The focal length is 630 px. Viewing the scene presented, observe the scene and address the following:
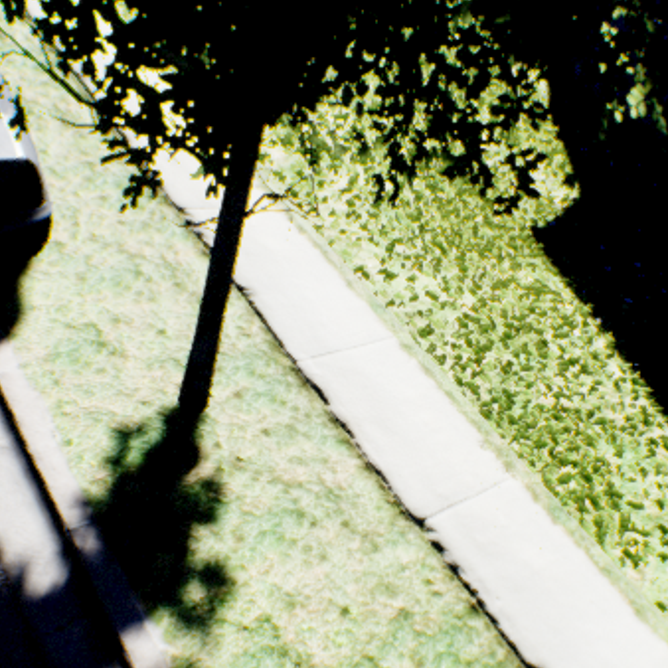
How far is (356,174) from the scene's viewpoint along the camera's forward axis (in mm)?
8671

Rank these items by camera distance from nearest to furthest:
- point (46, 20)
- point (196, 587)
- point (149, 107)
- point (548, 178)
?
point (149, 107), point (46, 20), point (196, 587), point (548, 178)

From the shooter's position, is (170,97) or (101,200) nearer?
(170,97)

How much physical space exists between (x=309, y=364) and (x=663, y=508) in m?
3.55

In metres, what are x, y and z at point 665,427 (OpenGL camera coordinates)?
(3.57, -1.01, -6.40)

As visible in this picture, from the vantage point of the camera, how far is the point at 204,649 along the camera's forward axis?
347cm

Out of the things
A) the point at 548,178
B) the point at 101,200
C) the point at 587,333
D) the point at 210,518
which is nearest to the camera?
the point at 210,518

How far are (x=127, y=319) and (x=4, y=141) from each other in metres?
1.45

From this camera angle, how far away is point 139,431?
447 centimetres

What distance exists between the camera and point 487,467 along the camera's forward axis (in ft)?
17.1

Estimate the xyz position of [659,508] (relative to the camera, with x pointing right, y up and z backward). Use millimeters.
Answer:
(3079, -1649, -5557)

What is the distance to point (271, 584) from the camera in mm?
3873

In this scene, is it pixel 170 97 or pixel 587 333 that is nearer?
pixel 170 97

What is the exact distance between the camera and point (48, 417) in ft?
14.3

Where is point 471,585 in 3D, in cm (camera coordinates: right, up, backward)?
(98, -179, -426)

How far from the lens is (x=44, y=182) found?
4830mm

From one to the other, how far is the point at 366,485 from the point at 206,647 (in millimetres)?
1652

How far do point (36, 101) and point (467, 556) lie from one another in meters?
6.48

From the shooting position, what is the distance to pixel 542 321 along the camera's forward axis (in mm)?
7381

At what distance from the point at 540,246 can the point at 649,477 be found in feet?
12.5

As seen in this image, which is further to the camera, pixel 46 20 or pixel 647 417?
pixel 647 417

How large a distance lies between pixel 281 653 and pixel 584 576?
97.7 inches

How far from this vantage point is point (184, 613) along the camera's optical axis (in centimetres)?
360
